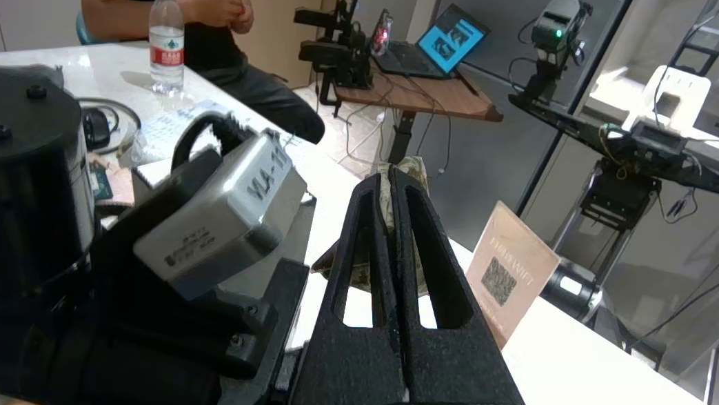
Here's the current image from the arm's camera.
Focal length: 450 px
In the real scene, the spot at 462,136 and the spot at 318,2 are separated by 6.1 feet, point to point.
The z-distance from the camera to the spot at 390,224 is 0.4 feet.
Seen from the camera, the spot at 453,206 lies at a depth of 6.1 feet.
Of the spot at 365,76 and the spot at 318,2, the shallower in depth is the spot at 365,76.
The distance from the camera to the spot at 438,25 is 5.3 feet.
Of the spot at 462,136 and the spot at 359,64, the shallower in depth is the spot at 359,64.
